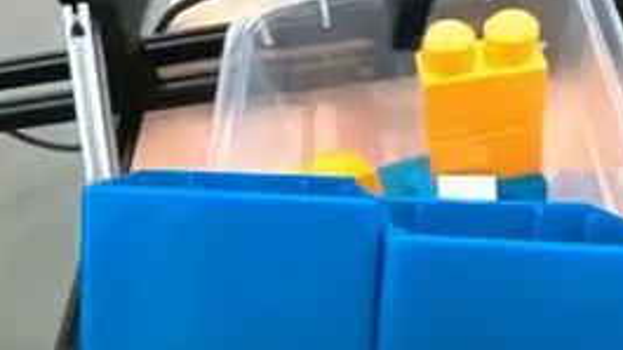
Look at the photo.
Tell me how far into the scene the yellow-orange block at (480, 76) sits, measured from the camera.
39.6 cm
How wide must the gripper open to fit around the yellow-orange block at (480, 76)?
6.4 cm
